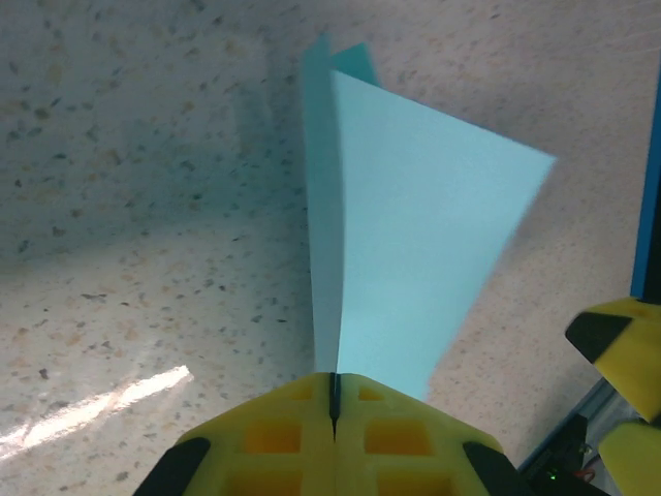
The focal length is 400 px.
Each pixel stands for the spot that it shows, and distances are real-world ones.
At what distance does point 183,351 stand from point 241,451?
9.1 centimetres

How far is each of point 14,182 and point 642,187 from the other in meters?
0.556

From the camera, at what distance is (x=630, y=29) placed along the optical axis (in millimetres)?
350

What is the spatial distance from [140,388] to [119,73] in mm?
103

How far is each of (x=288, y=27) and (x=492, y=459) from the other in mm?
151

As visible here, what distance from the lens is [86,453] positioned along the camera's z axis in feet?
0.429

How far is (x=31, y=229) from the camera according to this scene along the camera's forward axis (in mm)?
112

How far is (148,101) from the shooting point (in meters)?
0.125

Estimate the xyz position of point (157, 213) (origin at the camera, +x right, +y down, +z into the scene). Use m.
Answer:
(-0.057, -0.011, 0.133)

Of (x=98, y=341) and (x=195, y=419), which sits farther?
(x=195, y=419)

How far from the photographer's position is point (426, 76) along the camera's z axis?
0.201 meters

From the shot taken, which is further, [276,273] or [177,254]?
[276,273]

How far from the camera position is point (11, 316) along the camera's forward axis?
11.3 cm

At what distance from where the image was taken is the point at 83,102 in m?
0.115

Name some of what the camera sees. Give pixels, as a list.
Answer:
- cyan sheet (413, 238)

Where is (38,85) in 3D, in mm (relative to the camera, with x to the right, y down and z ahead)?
(-79, -44, 108)

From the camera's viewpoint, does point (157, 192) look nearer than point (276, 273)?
Yes

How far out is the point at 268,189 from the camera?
15.6cm
